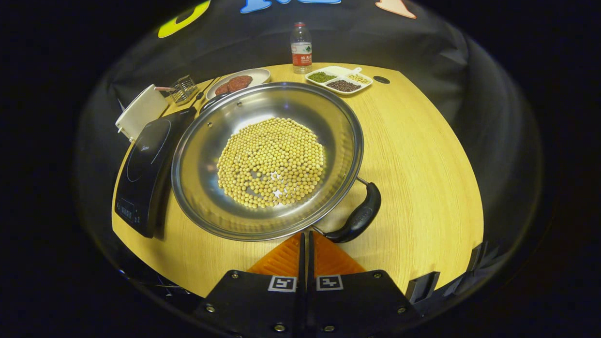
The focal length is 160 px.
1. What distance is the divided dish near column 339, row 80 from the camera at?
~34.6 cm
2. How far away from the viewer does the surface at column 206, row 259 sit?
~16.9 cm
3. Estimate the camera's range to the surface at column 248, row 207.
~19.1 cm
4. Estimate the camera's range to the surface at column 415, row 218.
~16.7 cm
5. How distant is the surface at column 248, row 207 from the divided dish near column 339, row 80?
~40.1 cm
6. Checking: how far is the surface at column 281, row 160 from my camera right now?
~22.0 cm
